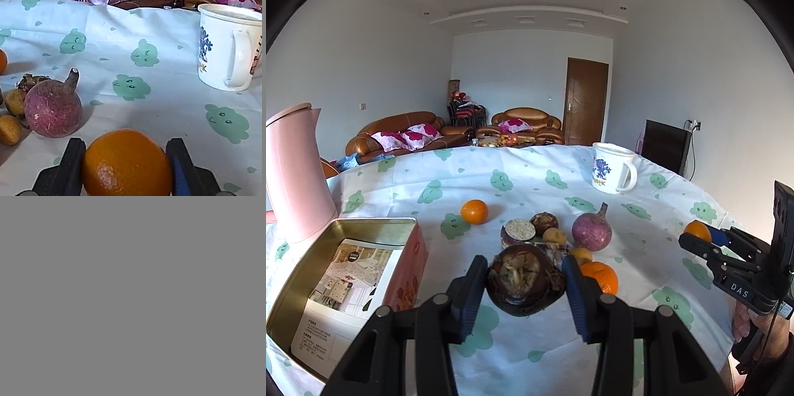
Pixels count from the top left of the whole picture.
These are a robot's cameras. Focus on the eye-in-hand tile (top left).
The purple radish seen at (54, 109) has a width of 48 mm.
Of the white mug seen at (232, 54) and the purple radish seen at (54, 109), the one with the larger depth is the white mug.
